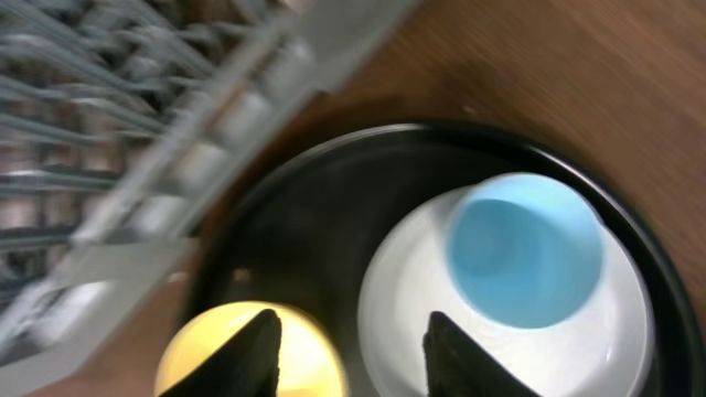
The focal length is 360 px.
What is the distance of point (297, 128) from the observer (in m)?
0.28

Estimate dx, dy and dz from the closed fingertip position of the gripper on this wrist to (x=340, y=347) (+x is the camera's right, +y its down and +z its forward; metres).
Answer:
(-0.007, 0.078, 0.174)

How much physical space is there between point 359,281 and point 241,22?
8.76 inches

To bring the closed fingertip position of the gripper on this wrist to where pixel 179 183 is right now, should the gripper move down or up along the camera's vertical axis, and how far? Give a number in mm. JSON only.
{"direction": "up", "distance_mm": 44}

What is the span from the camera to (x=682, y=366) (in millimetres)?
235

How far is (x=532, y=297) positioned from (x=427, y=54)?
0.615 feet

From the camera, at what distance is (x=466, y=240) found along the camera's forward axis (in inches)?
7.64

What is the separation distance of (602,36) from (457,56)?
0.353 feet

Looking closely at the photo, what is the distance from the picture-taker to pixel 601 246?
169mm

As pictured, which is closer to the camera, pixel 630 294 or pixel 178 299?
pixel 630 294

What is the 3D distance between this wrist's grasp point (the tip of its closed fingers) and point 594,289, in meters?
0.14

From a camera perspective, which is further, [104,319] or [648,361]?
[104,319]

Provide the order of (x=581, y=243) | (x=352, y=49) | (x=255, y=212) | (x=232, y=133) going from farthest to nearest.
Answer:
(x=255, y=212)
(x=352, y=49)
(x=232, y=133)
(x=581, y=243)

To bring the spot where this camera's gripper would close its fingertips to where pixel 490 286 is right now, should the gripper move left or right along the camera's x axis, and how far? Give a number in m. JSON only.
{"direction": "right", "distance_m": 0.080}

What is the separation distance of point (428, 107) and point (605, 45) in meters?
0.14

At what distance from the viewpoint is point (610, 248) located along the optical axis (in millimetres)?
236

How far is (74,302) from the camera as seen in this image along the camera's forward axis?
8.75 inches

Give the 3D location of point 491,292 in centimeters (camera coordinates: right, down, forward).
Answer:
(7.8, 5.3, 19.7)

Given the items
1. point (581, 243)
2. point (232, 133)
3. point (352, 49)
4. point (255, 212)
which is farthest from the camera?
point (255, 212)

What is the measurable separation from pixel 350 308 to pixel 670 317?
0.707ft

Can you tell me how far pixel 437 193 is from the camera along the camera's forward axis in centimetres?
26.6

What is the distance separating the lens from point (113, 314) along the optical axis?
0.859ft

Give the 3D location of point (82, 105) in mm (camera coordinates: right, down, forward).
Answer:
(-217, -75, 288)

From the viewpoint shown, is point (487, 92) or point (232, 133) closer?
point (232, 133)

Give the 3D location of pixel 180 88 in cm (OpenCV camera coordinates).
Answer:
(-13.2, -8.5, 27.7)

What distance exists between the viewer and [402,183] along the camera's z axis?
26.9 cm

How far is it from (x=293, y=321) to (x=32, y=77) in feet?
0.93
